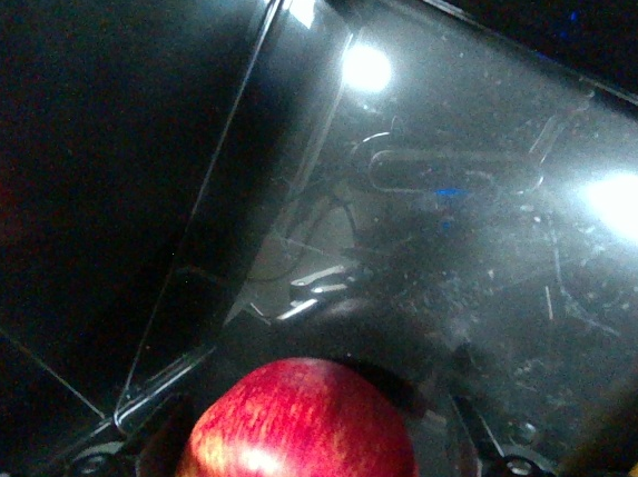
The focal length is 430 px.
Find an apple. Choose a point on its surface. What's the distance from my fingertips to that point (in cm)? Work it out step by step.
Where the fingertips would meet: pixel (320, 423), depth ≈ 16.4 cm
Apple: pixel (303, 444), depth ≈ 11.6 cm
Ahead = object depth − fingertip depth = 11.6 − 16.4 = -4.8 cm
Right of the fingertips ≈ -0.2 cm
Down from the fingertips ≈ -1.2 cm
Distance = √(ahead² + right² + down²) = √((-4.8)² + (-0.2)² + (-1.2)²) = 5.0 cm
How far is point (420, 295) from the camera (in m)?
0.154
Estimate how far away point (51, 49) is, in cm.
9.5
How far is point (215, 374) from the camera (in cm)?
18.5
